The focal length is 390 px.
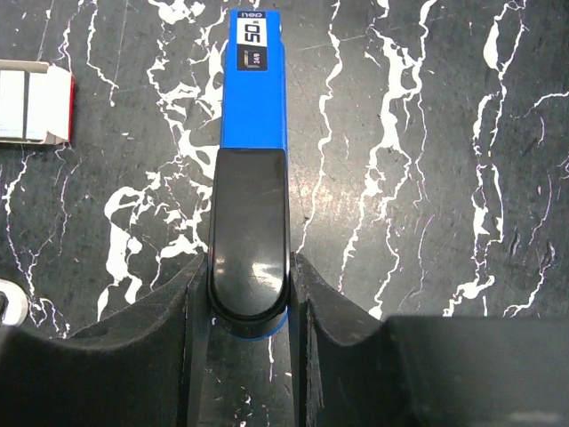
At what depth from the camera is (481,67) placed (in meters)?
0.226

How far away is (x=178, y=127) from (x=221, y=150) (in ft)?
0.252

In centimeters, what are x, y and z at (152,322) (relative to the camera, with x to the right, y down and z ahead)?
(-2.8, 2.3, 8.0)

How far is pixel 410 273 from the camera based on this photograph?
0.217m

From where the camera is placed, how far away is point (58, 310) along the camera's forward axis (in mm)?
195

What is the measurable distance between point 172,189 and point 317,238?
0.083m

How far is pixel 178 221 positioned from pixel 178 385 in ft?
0.427

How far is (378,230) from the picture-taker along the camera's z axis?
21.6cm

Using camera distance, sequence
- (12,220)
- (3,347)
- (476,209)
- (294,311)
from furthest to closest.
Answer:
(476,209), (12,220), (294,311), (3,347)

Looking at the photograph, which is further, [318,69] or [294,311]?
[318,69]

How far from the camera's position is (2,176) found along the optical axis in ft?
0.639

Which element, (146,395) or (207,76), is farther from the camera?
(207,76)

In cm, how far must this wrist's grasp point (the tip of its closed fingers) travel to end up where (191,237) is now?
6.7

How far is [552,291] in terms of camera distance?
226 millimetres

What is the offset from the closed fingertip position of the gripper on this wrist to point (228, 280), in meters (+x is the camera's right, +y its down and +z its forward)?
(-0.005, 0.003, -0.024)

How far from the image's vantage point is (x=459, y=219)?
22.1 centimetres

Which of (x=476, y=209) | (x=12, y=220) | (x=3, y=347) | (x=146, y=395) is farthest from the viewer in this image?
(x=476, y=209)

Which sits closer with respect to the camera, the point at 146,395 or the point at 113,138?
the point at 146,395

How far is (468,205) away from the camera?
222 millimetres

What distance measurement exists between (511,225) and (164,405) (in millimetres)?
218

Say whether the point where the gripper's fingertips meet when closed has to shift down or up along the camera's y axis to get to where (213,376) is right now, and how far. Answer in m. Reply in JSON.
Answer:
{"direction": "down", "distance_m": 0.068}

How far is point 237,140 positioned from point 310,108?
3.23 inches

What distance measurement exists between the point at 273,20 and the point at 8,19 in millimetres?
145

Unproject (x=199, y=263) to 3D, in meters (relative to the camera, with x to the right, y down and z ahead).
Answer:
(-0.029, 0.017, 0.130)

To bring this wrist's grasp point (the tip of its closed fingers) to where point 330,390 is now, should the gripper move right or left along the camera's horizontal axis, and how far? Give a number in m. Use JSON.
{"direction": "right", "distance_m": 0.020}

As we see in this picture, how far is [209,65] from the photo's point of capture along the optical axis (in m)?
0.209

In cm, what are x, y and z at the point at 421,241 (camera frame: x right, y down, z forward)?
(7.7, 1.6, 21.8)
